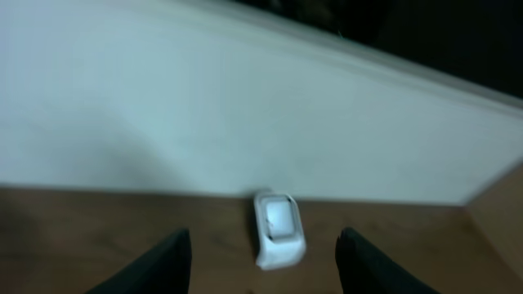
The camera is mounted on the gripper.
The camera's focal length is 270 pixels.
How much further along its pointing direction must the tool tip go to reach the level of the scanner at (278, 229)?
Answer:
317 mm.
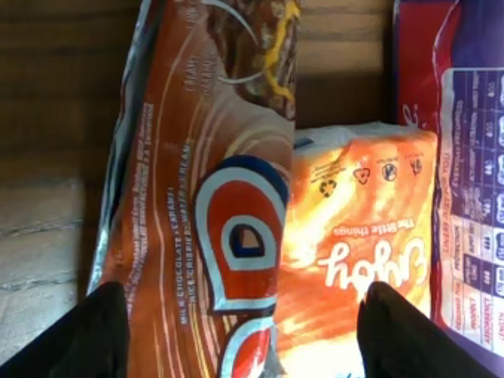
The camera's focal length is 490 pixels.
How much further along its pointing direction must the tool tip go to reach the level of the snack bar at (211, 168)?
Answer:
19 mm.
